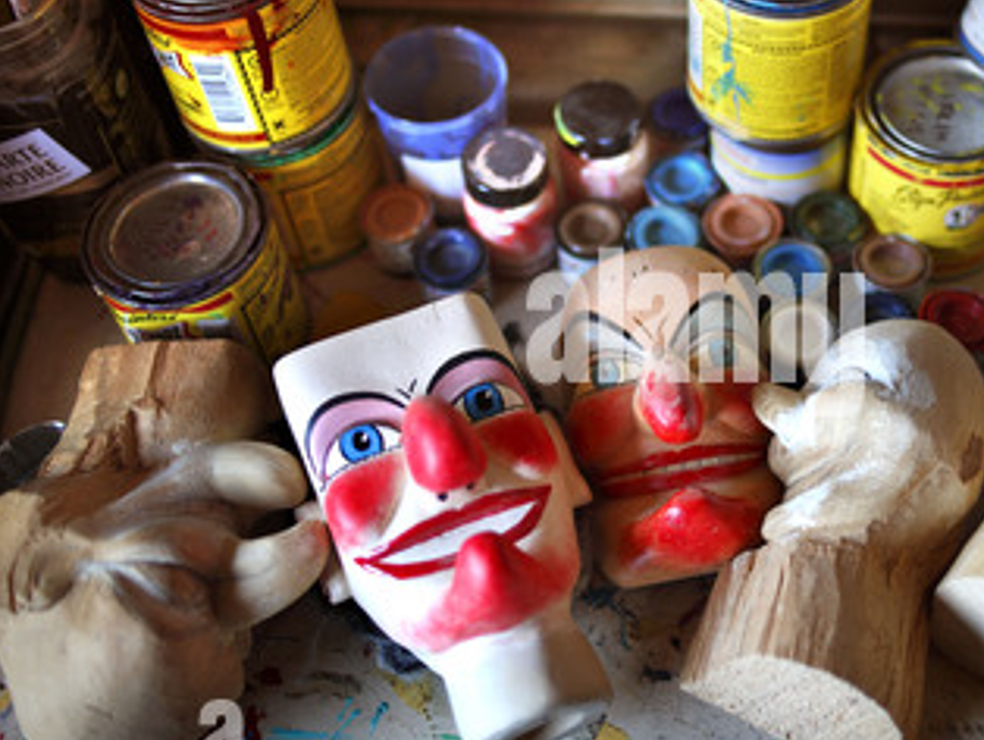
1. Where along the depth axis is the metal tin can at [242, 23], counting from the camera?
about 72.4 cm
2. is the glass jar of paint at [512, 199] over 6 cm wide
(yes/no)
no
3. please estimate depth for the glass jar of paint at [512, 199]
about 78.1 cm
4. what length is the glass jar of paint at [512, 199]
about 6.0 cm
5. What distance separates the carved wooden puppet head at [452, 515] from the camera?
about 66.1 cm
